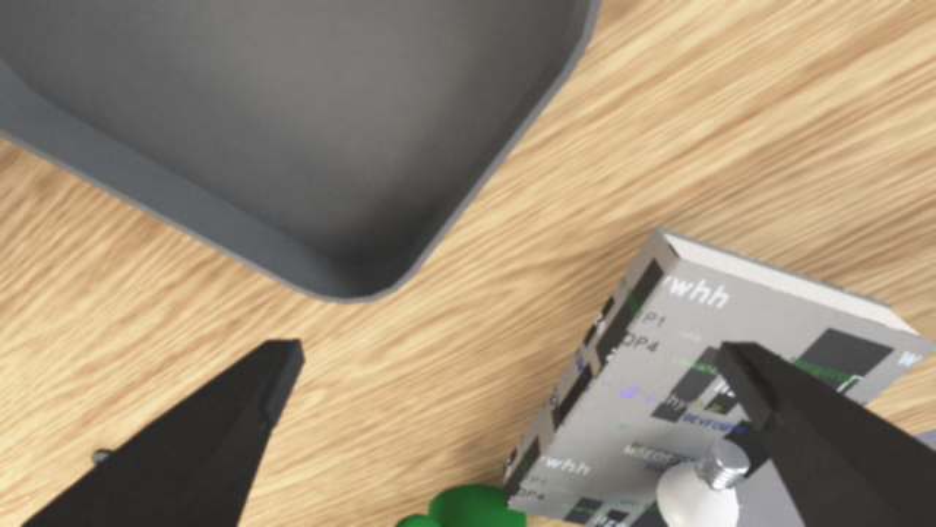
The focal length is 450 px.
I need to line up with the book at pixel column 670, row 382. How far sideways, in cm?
right 8.0 centimeters
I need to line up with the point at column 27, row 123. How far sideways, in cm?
left 16.4 centimeters
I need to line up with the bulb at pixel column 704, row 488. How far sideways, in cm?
right 9.6 centimeters
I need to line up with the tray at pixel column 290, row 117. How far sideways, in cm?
left 7.8 centimeters
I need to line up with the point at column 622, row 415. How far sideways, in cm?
right 6.3 centimeters
